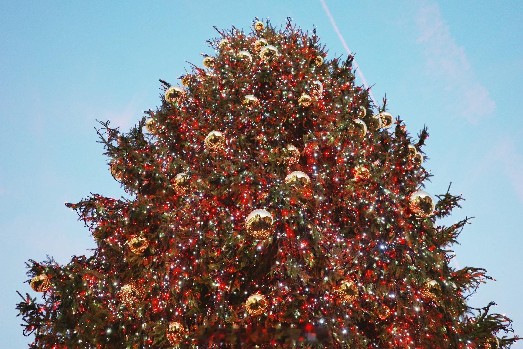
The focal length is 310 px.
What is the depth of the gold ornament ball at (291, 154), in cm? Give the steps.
Endpoints: (289, 143), (289, 166)
True span: about 34.4 cm
Span in the image = 166 - 143 = 23 px
Depth = focal length * true span / span in the image = 310 * 34.4 / 23 = 463.7 cm
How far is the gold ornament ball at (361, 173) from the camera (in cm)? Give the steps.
Endpoints: (352, 172), (369, 172)
True span: about 25.2 cm
Span in the image = 369 - 352 = 17 px
Depth = focal length * true span / span in the image = 310 * 25.2 / 17 = 459.5 cm
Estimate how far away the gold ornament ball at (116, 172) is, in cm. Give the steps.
Endpoints: (111, 164), (122, 180)
True span: about 28.3 cm
Span in the image = sqrt((122 - 111)^2 + (180 - 164)^2) = 19 px
Depth = focal length * true span / span in the image = 310 * 28.3 / 19 = 461.7 cm
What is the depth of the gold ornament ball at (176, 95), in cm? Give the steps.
Endpoints: (164, 95), (185, 95)
True span: about 35.4 cm
Span in the image = 185 - 164 = 21 px
Depth = focal length * true span / span in the image = 310 * 35.4 / 21 = 522.6 cm
